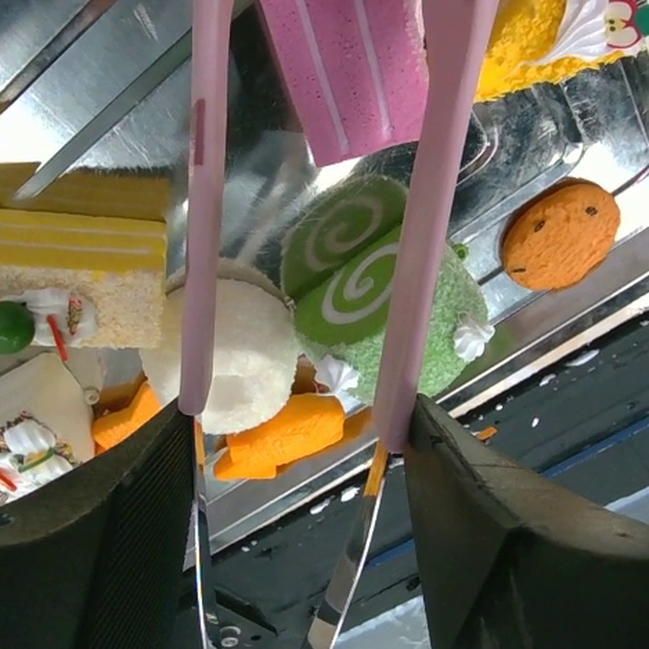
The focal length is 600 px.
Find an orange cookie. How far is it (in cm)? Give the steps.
Location: (558, 241)
Opposite edges: (517, 281), (606, 192)
Size in pixels = √((606 − 517)² + (281 − 192)²) = 126 px
Physical size ≈ 4.2 cm
Depth = focal length × physical size / size in pixels = 600 × 4.2 / 126 = 20.0 cm
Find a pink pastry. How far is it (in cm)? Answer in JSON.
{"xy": [346, 42], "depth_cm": 14.0}
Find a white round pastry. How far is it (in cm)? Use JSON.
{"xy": [256, 346], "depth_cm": 19.5}
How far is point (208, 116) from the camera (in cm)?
12.3
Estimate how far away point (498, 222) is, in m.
0.211
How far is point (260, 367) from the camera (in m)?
0.197
